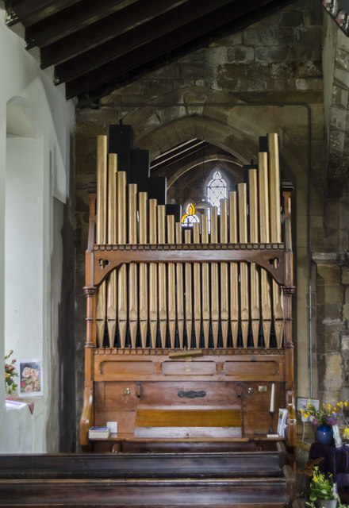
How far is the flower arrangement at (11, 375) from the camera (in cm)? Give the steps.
Edge pixels: (11, 350), (11, 395)
Actual span ≈ 38.9 cm
Apparent span = 395 - 350 = 45 px
Focal length ≈ 680 px
Depth = focal length × actual span / apparent span = 680 × 38.9 / 45 = 587.8 cm
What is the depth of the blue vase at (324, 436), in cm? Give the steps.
Edge pixels: (324, 425), (324, 444)
Actual span ≈ 19.5 cm
Apparent span = 444 - 425 = 19 px
Depth = focal length × actual span / apparent span = 680 × 19.5 / 19 = 697.9 cm
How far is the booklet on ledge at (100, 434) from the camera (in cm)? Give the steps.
Edge pixels: (88, 433), (110, 433)
Actual span ≈ 19.2 cm
Apparent span = 110 - 88 = 22 px
Depth = focal length × actual span / apparent span = 680 × 19.2 / 22 = 593.5 cm
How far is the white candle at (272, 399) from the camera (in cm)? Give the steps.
Edge pixels: (273, 383), (271, 413)
Actual span ≈ 26.2 cm
Apparent span = √((273 - 271)² + (413 - 383)²) = 30 px
Depth = focal length × actual span / apparent span = 680 × 26.2 / 30 = 593.9 cm
